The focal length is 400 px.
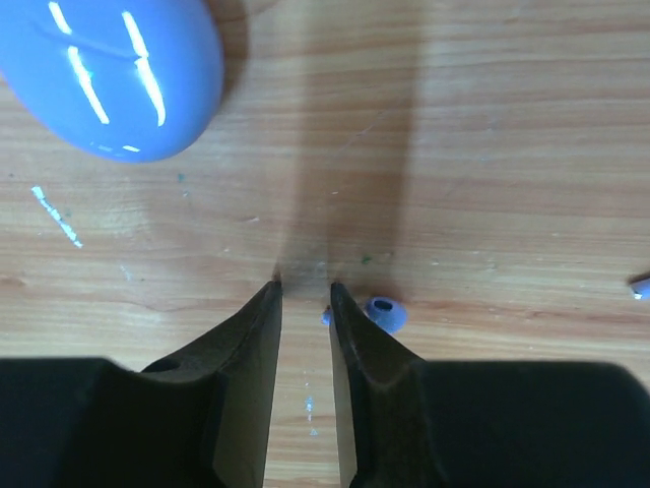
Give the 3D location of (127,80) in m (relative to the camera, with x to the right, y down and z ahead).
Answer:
(-0.041, -0.034, 0.083)

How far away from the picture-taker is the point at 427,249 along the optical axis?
13.4 cm

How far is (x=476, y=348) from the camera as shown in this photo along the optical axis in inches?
6.55

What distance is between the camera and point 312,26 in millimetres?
93

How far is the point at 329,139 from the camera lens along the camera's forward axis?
0.111m

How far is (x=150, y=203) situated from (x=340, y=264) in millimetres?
67

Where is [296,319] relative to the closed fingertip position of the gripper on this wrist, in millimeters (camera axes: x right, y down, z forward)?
(-4, 13, 13)

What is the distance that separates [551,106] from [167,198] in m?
0.115

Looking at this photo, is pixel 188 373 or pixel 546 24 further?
pixel 546 24

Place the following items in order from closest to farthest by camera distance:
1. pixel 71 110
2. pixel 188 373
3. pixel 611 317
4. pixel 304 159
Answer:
pixel 188 373, pixel 71 110, pixel 304 159, pixel 611 317

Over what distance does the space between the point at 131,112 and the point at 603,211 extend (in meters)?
0.135

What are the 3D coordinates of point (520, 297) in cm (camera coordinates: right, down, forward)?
(7.4, 2.1, 14.6)

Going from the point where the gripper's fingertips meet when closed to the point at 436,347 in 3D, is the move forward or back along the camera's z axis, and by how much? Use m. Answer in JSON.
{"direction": "forward", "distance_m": 0.019}

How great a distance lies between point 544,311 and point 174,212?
0.460 feet

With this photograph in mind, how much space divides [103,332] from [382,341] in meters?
0.143

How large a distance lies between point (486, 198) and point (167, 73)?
0.307ft

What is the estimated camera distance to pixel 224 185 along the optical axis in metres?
0.123

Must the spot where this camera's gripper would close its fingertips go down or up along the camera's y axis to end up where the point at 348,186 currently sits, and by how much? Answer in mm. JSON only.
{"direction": "up", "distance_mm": 36}

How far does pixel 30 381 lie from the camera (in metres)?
0.033

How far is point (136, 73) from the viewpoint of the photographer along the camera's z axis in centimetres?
8.2

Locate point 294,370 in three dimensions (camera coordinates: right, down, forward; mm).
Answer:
(-13, 61, 186)

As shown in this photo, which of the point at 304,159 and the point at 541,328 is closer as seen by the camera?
the point at 304,159

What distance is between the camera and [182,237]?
138 millimetres

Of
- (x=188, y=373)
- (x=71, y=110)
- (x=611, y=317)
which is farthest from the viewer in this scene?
(x=611, y=317)

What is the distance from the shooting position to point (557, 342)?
0.161 m

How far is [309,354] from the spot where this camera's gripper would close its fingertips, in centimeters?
4.2

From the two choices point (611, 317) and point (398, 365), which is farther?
point (611, 317)
